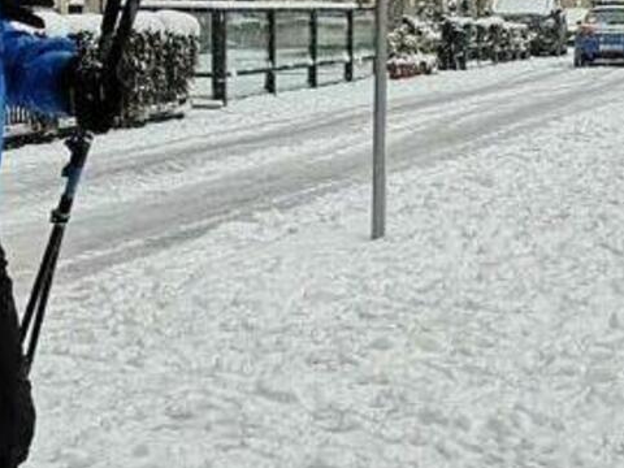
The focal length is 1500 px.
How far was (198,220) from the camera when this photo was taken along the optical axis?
9.91 m

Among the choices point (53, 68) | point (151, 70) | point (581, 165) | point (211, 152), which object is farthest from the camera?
point (151, 70)

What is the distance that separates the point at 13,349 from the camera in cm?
284

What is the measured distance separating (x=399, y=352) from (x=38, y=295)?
2700 mm

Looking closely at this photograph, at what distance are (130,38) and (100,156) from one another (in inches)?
437

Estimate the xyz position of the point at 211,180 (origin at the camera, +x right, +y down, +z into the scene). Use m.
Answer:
(-0.82, -0.44, 12.22)

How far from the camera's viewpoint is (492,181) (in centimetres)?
1104

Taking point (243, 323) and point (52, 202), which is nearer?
point (243, 323)

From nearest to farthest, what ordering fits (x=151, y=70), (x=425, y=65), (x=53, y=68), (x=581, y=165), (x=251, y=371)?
(x=53, y=68), (x=251, y=371), (x=581, y=165), (x=151, y=70), (x=425, y=65)

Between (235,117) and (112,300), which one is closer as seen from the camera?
(112,300)

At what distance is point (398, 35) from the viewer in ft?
98.8

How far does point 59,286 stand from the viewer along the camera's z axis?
749cm

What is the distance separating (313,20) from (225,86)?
408cm

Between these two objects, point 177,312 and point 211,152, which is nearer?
point 177,312

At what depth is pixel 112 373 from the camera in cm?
552

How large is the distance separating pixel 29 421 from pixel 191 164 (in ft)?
34.6

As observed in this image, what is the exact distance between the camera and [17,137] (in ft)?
48.4

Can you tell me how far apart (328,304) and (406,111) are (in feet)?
43.1

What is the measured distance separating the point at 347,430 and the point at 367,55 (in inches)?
913

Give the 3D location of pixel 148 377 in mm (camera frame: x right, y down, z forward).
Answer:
(-589, 519, 5431)

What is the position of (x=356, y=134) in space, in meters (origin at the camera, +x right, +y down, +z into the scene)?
(0.49, -1.08, 16.34)

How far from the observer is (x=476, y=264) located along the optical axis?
7539mm

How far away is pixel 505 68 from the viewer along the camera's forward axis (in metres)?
33.6
